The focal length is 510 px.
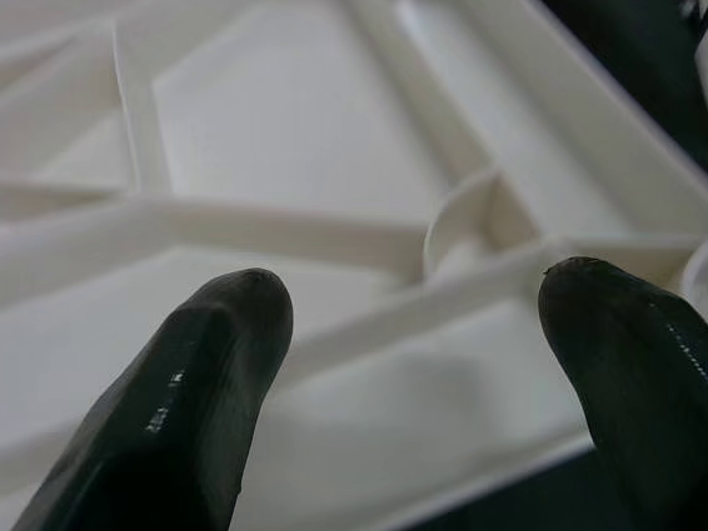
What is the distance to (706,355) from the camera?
6.2 centimetres

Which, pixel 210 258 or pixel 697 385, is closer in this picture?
pixel 697 385

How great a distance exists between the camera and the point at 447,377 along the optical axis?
141mm

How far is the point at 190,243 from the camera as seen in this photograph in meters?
0.17

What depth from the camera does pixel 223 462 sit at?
6.8 centimetres

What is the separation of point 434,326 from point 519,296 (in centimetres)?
2.7

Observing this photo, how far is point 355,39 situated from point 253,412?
19.0 centimetres

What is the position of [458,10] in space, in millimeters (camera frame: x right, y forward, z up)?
(49, 230, 119)

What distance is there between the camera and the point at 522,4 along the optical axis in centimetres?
20.5

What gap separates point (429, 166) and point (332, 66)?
0.07 m

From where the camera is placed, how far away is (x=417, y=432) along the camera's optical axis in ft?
0.44

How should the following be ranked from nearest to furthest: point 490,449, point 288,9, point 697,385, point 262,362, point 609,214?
point 697,385
point 262,362
point 490,449
point 609,214
point 288,9

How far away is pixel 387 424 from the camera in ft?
0.44

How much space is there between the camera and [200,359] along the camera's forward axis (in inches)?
2.55

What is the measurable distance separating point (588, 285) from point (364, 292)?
0.281 feet

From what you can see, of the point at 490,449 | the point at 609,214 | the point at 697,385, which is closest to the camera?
the point at 697,385

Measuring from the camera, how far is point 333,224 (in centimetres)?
16.1

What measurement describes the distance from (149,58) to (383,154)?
4.77 inches

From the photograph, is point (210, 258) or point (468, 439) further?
point (210, 258)

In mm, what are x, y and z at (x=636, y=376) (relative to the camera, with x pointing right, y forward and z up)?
(40, 71, -16)

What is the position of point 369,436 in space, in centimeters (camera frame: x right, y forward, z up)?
(0.4, 13.3, -4.5)

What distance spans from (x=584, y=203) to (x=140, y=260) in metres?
0.15

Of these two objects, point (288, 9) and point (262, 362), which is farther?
point (288, 9)
